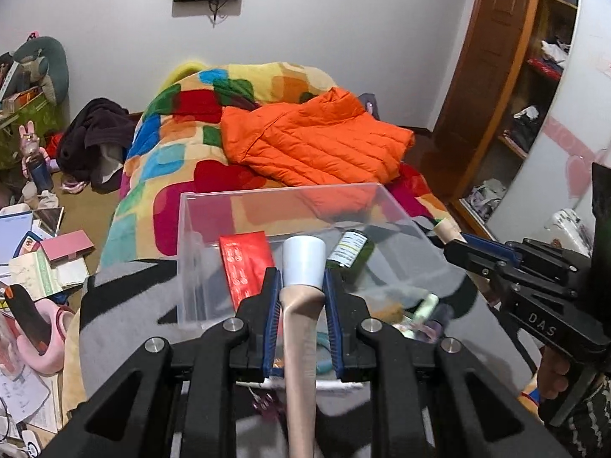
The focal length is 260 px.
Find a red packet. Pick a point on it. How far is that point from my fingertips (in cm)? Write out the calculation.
Where the fingertips would meet: at (303, 277), depth ≈ 13.1 cm
Red packet: at (245, 254), depth ≈ 28.1 cm
Ahead = object depth − fingertip depth = 28.1 − 13.1 = 15.0 cm
Right of the fingertips ≈ -6.4 cm
Down from the fingertips ≈ 1.5 cm
Straight-line distance = √(ahead² + right² + down²) = √(15.0² + (-6.4)² + 1.5²) = 16.4 cm
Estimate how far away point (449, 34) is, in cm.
165.9
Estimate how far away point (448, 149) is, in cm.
214.2
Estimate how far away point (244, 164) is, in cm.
58.7
